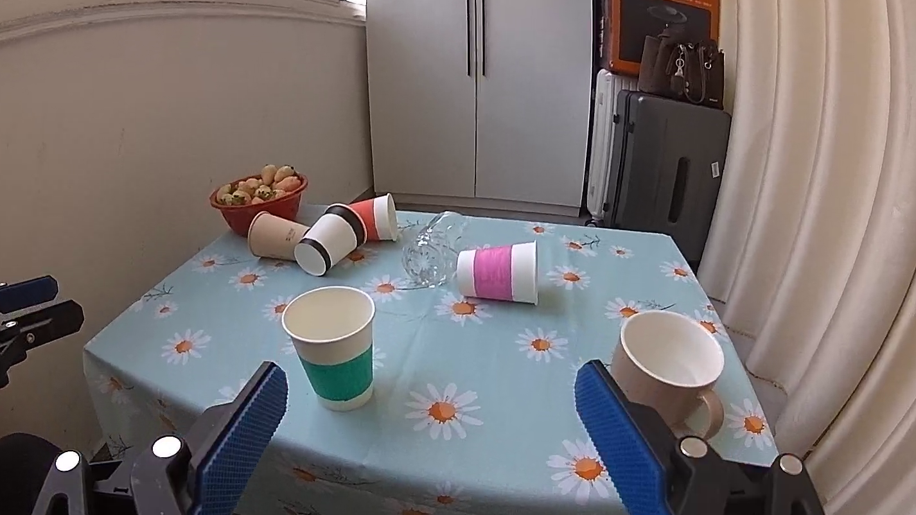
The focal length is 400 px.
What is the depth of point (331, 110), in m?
1.51
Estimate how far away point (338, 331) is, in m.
0.33
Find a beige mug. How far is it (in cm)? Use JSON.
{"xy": [666, 364], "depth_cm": 31.6}
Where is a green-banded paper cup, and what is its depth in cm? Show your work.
Location: (327, 323)
Edge pixels: (294, 347), (372, 349)
Span in the image = √((372 − 294)² + (349 − 347)²) = 78 px
Real span ≈ 6.1 cm
Distance = focal length × real span ÷ span in the image = 400 × 6.1 ÷ 78 = 31.3 cm
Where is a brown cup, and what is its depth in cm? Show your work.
Location: (273, 237)
Edge pixels: (269, 256), (282, 217)
Span in the image = √((282 − 269)² + (256 − 217)²) = 41 px
Real span ≈ 6.1 cm
Distance = focal length × real span ÷ span in the image = 400 × 6.1 ÷ 41 = 59.5 cm
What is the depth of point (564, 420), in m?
0.31
